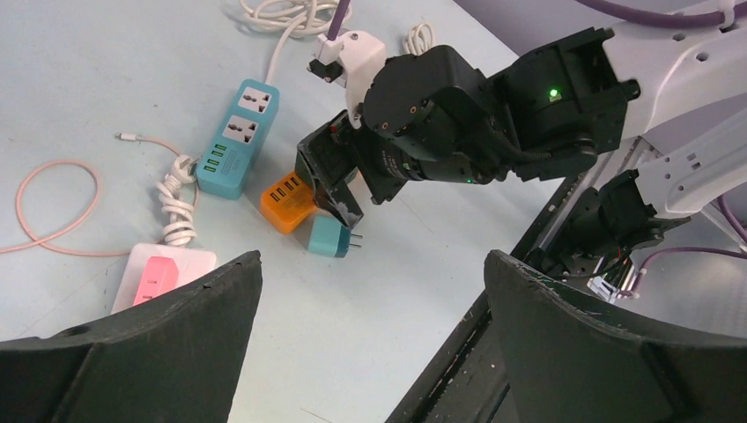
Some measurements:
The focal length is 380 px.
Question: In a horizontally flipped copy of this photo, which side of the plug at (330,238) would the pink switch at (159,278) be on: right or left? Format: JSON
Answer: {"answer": "right"}

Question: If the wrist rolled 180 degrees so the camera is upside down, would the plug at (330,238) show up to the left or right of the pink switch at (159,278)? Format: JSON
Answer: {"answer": "left"}

